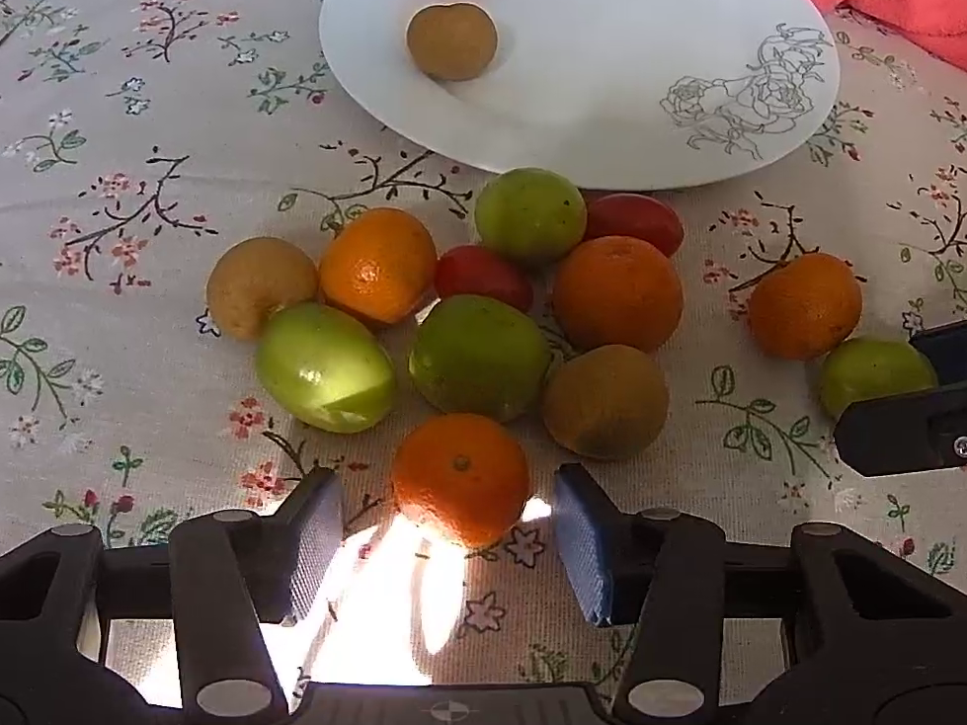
Question: Listing them right to left as the camera sees them, which should I name first, the line-drawn flower at (786,77) or the brown round fruit at (452,41)?
Answer: the line-drawn flower

Question: To bring the camera into contact with one of the small orange mandarin at (462,479) or the line-drawn flower at (786,77), which needs more travel?
Answer: the line-drawn flower

Question: A person facing the same way as the camera: which side of the line-drawn flower at (786,77) is the brown round fruit at (452,41) on for them, right or left?
Answer: left

Question: For an observer way out past the small orange mandarin at (462,479) and the line-drawn flower at (786,77), facing the camera, which would be the background object, the small orange mandarin at (462,479) or the line-drawn flower at (786,77)?
Answer: the small orange mandarin

